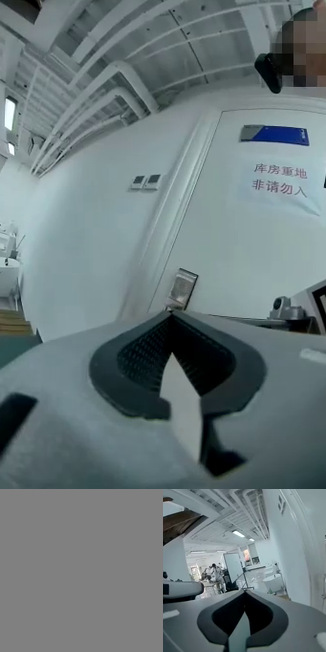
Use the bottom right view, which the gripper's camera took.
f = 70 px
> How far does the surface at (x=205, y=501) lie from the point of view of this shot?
1.0 metres
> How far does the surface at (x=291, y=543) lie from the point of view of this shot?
0.6 metres
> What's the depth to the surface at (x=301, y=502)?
0.2 metres
